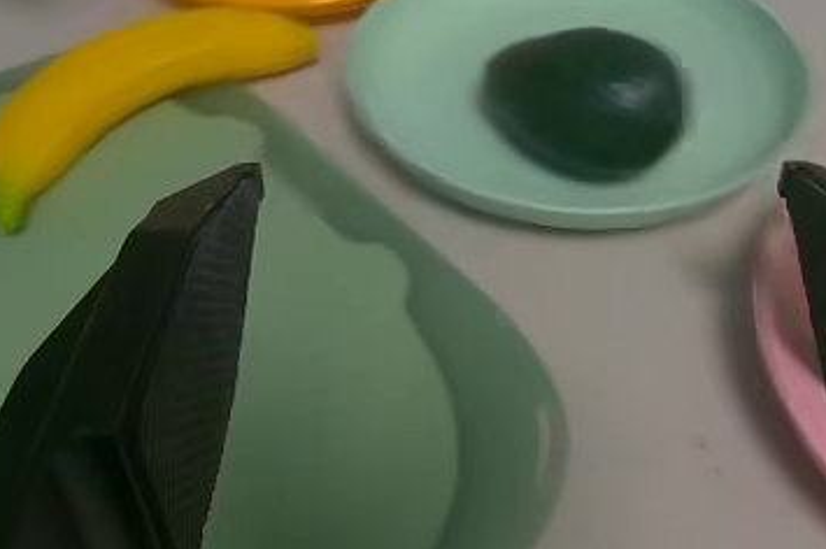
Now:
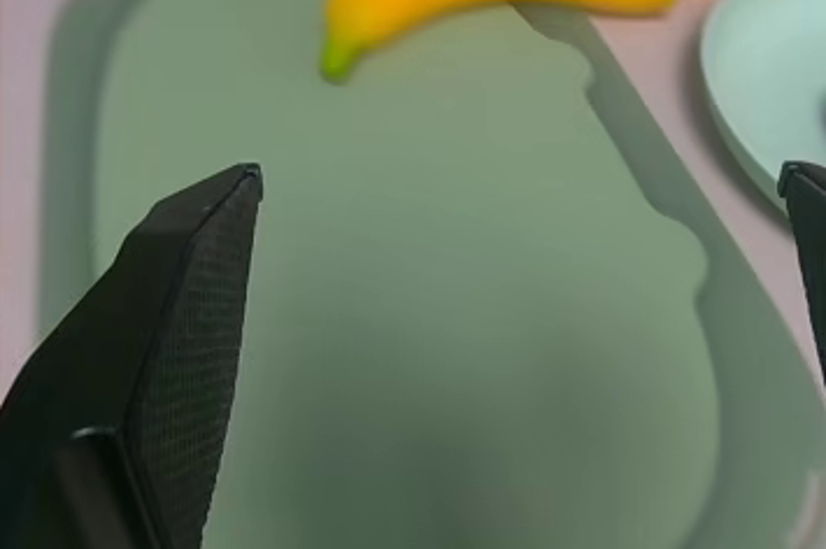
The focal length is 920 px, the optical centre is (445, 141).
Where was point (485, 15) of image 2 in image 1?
[145, 117]
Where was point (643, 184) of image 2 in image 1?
[335, 221]
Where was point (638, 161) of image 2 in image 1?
[325, 202]
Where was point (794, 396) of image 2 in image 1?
[511, 355]
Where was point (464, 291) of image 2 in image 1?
hidden
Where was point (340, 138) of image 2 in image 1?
[36, 285]
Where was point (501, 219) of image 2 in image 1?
hidden
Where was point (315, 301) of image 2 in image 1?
hidden
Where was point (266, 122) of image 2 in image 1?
out of view
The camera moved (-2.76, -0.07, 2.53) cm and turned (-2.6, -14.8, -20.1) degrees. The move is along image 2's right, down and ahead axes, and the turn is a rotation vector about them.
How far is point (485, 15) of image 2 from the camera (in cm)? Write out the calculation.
Same point in image 1: (145, 117)
Lens distortion: small
Corrected for the turn = (145, 117) rotated by (2.6, 14.8, 20.1) degrees = (419, 21)
Disparity in x = 419 - 485 = -66 px
Pixels from centre = 419 - 445 = -26 px
Depth = (focal length * move right - pixels from centre * move ahead) / disparity = (920 * (-2.76) - (-26) * 2.53) / (-66) = (-2539.2 - (-65.78)) / (-66) = -2473.42 / (-66) = 37.5 cm
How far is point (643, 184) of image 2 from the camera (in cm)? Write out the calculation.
Same point in image 1: (335, 221)
Lens distortion: small
Corrected for the turn = (335, 221) rotated by (2.6, 14.8, 20.1) degrees = (556, 179)
Disparity in x = 556 - 643 = -87 px
Pixels from centre = 556 - 445 = 111 px
Depth = (focal length * move right - pixels from centre * move ahead) / disparity = (920 * (-2.76) - 111 * 2.53) / (-87) = (-2539.2 - 280.83) / (-87) = -2820.03 / (-87) = 32.4 cm
